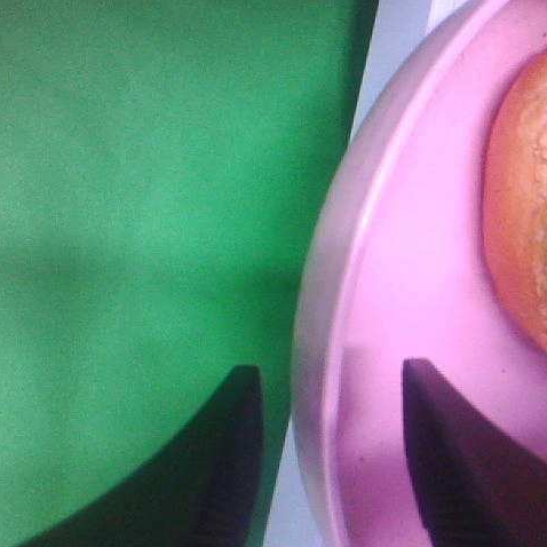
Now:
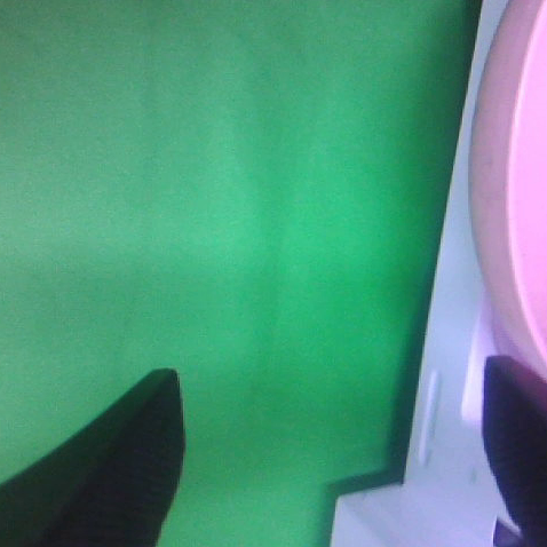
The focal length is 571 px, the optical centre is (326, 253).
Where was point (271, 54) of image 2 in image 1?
[60, 160]
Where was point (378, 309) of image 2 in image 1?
hidden
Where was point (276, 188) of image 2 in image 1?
[64, 334]
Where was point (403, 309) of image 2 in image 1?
hidden
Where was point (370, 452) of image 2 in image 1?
out of view
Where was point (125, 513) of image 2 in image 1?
on the gripper
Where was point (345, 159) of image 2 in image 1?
[171, 290]
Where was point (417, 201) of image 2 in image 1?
[272, 336]
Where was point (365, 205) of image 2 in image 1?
[200, 345]
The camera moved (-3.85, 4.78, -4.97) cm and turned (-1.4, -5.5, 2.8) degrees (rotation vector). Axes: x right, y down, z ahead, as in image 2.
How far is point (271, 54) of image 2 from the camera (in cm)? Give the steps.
Match in image 1: (60, 160)
Lens distortion: small
With the camera's turn undone = (60, 160) rotated by (1.4, 5.5, -2.8) degrees = (119, 161)
Disparity in x = 119 - 271 = -152 px
Pixels from centre = 119 - 326 = -207 px
Depth = (focal length * move right - pixels from centre * move ahead) / disparity = (571 * (-3.85) - (-207) * (-4.97)) / (-152) = (-2198.35 - 1028.79) / (-152) = -3227.14 / (-152) = 21.2 cm
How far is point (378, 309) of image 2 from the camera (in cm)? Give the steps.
Match in image 1: hidden, so can't triangulate
Depth by eye ≈ 25.3 cm
